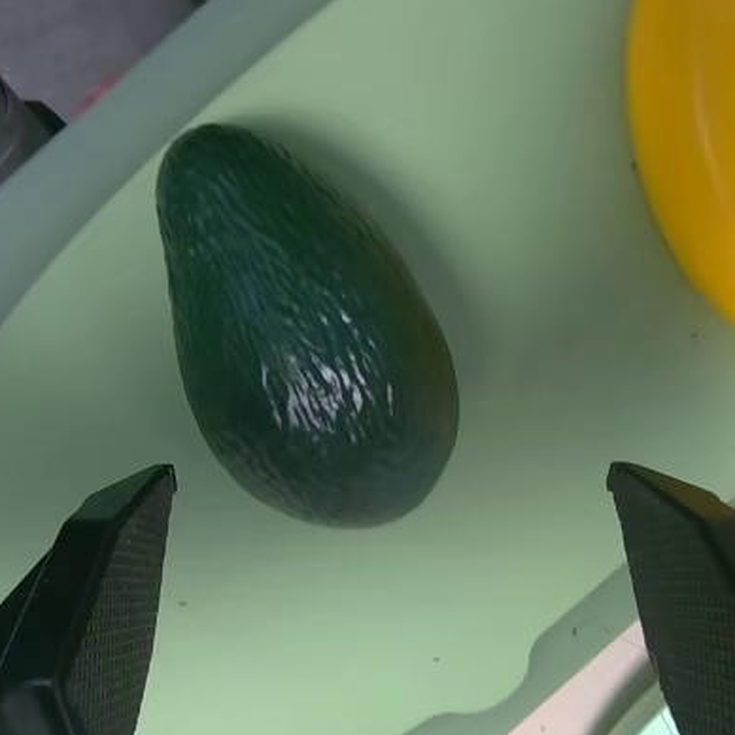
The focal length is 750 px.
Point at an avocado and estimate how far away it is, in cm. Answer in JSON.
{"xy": [314, 359], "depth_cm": 14.8}
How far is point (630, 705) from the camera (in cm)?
25.6
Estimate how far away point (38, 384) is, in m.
0.190
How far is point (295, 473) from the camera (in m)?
0.160
